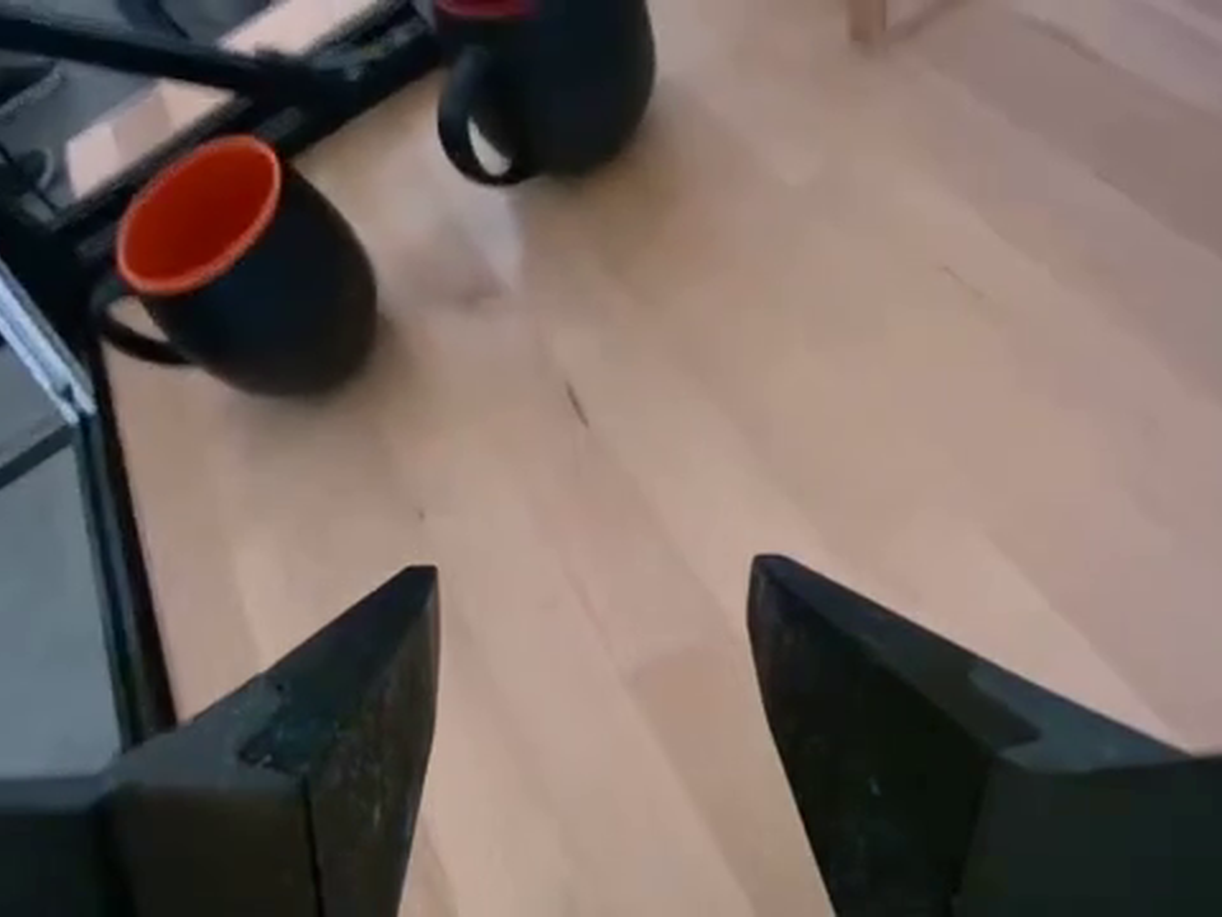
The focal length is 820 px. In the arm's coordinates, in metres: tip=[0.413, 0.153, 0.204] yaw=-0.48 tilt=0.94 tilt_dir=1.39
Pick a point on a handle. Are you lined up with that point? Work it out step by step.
Handle: pixel (472, 72)
Where the gripper would land, going straight down: (782, 793)
Error right in the image ~ -0.080 m
Error up in the image ~ 0.303 m
Image right, in the arm's axes = (cos(yaw), sin(yaw)) = (cos(-0.48), sin(-0.48)) = (0.887, -0.462)
Image up, in the arm's axes = (-sin(yaw), cos(yaw)) = (0.462, 0.887)
Move = error right * image right + error up * image up = -0.080 * (0.887, -0.462) + 0.303 * (0.462, 0.887) = (0.069, 0.306) m
Target = tip + move = (0.413, 0.153) + (0.069, 0.306) = (0.482, 0.459) m
Length of the move = sqrt(0.069**2 + 0.306**2) = 0.314 m
Lined up (within 0.02 m)? 0.314 >= 0.02, so no
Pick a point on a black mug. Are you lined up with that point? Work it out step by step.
Black mug: pixel (245, 268)
Where the gripper would land, going straight down: (782, 793)
Error right in the image ~ -0.177 m
Error up in the image ~ 0.204 m
Image right, in the arm's axes = (cos(yaw), sin(yaw)) = (cos(-0.48), sin(-0.48)) = (0.887, -0.462)
Image up, in the arm's axes = (-sin(yaw), cos(yaw)) = (0.462, 0.887)
Move = error right * image right + error up * image up = -0.177 * (0.887, -0.462) + 0.204 * (0.462, 0.887) = (-0.063, 0.263) m
Target = tip + move = (0.413, 0.153) + (-0.063, 0.263) = (0.350, 0.416) m
Length of the move = sqrt((-0.063)**2 + 0.263**2) = 0.270 m
Lined up (within 0.02 m)? 0.270 >= 0.02, so no
